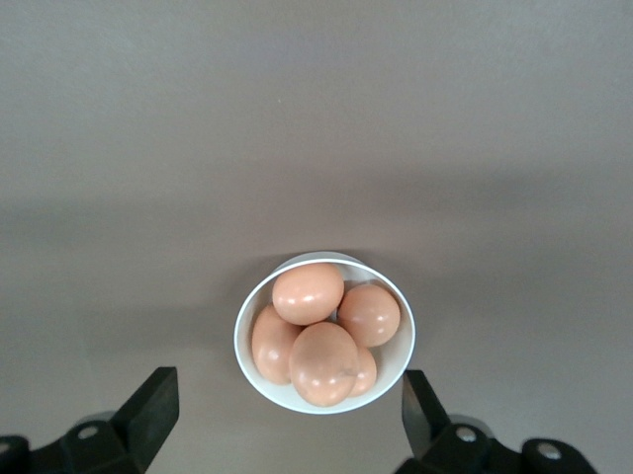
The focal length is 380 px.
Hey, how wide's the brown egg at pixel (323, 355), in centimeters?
4.0 centimeters

